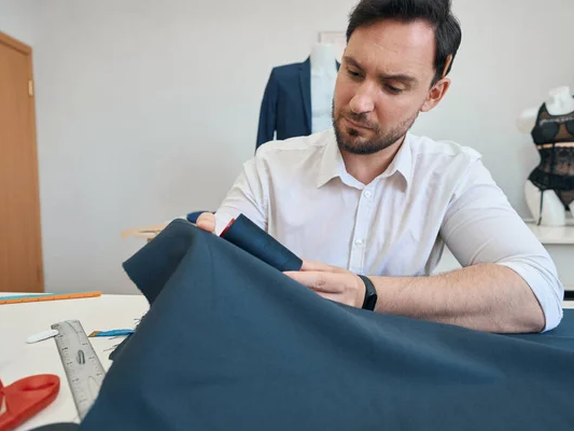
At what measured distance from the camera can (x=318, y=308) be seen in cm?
54

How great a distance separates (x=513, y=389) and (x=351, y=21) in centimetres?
84

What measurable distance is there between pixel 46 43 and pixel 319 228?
2.62 meters

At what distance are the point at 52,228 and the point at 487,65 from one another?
2970mm

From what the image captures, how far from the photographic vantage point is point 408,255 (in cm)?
104

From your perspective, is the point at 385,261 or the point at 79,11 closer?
the point at 385,261

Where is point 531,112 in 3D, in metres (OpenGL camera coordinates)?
(1.19, 0.50, -2.06)

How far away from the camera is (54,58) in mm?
2778

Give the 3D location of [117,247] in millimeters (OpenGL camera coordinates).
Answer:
(-1150, -216, -2886)

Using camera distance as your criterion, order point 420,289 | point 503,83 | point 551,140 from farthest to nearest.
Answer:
point 503,83 → point 551,140 → point 420,289

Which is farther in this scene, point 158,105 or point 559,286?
point 158,105

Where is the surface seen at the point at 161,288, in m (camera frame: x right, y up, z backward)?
(-0.19, -0.11, -0.62)

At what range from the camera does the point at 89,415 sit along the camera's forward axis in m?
0.39

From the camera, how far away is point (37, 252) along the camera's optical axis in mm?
2888

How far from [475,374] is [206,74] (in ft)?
8.12

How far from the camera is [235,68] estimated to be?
103 inches

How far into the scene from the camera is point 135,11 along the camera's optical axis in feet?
8.68

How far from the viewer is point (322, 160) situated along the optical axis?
1116mm

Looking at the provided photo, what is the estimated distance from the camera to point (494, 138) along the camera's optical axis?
2.46 metres

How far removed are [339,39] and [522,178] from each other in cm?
134

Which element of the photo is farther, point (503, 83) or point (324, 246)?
point (503, 83)

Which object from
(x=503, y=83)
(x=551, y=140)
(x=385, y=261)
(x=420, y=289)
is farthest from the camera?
(x=503, y=83)

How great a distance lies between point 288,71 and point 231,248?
1.64 metres
